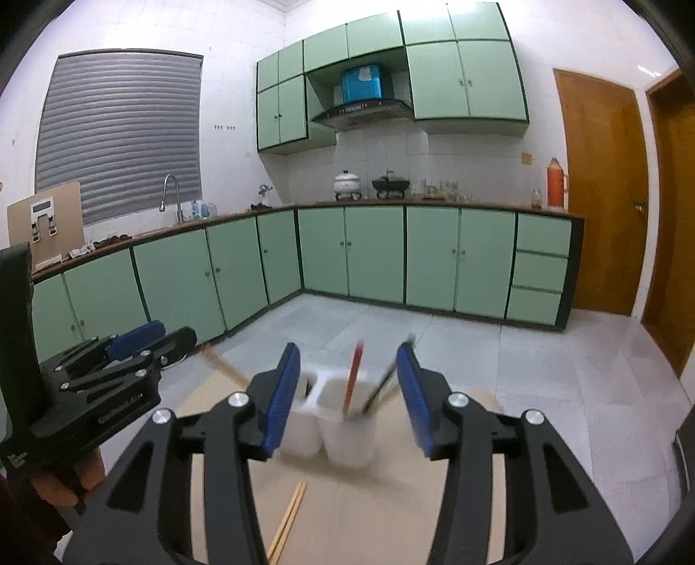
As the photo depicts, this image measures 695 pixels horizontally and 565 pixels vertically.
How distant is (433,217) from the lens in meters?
1.60

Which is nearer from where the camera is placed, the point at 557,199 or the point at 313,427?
the point at 313,427

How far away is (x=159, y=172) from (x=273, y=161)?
4.090 ft

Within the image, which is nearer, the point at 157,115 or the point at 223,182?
the point at 157,115

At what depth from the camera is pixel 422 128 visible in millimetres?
1710

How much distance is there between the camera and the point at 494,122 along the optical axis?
1.31 m

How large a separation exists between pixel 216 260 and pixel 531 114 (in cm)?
250.9

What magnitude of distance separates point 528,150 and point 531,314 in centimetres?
123.0

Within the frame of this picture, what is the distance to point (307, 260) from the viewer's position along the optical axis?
2248 millimetres

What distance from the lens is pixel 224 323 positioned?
1.62 metres

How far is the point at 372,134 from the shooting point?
6.886 ft

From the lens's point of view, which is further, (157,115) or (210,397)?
(157,115)

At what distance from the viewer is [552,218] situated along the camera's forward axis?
3.907 ft

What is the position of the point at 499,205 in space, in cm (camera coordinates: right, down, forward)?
(90.8, -48.6, 137.3)

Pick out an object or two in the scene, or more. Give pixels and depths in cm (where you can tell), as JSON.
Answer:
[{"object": "orange thermos", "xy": [556, 183], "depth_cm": 119.3}, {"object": "white pot", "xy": [346, 183], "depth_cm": 204.6}, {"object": "wooden door", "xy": [600, 196]}, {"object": "green cabinets", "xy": [382, 257], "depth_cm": 187.9}, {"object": "dark utensil", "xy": [374, 395], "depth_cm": 25.6}, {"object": "red chopstick", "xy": [353, 376]}]

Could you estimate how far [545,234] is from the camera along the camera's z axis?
124.4cm

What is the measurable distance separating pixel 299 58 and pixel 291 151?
1010 millimetres

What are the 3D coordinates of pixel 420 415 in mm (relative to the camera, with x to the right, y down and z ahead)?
(26, 47, 87)
